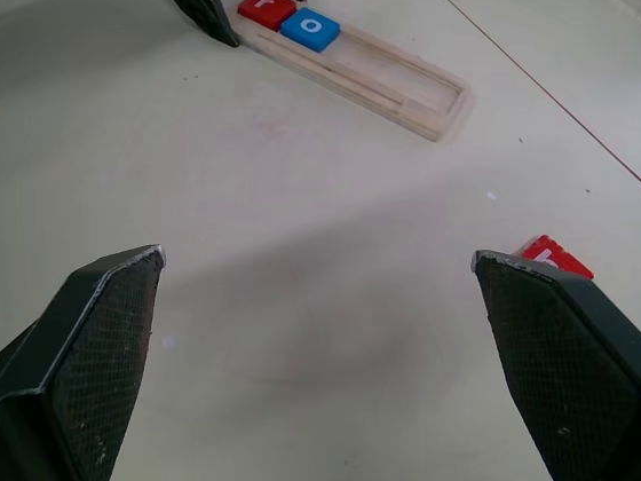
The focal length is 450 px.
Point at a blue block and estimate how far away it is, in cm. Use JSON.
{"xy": [310, 29], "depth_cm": 30.0}
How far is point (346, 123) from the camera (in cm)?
27.0
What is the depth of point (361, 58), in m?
0.304
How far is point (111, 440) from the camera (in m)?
0.073
